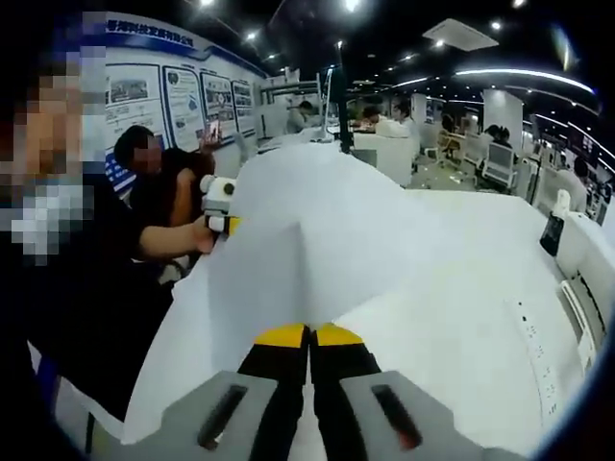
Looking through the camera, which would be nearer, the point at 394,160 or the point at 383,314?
the point at 383,314

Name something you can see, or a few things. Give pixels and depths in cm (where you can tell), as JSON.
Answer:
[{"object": "white table", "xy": [461, 337], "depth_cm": 18.2}, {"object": "white power strip", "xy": [542, 370]}]

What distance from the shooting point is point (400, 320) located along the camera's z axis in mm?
229

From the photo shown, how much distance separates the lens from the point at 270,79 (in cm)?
373.2

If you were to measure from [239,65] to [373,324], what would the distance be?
4398 millimetres

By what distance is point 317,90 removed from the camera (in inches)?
150.49

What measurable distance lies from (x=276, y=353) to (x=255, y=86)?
5.060 metres

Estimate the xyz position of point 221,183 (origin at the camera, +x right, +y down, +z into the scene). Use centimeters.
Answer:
(-15.9, -9.1, 34.1)

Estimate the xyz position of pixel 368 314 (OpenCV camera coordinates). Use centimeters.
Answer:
(8.0, 10.8, 24.5)

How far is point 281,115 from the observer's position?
3827 mm

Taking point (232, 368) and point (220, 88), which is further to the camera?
point (220, 88)

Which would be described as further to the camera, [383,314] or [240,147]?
[240,147]

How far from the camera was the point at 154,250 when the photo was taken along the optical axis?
380 millimetres

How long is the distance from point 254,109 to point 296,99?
1.077 m

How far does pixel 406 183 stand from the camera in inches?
74.01

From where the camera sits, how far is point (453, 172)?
3018 mm

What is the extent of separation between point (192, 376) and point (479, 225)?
0.653 meters

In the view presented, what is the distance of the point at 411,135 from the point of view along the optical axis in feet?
5.979
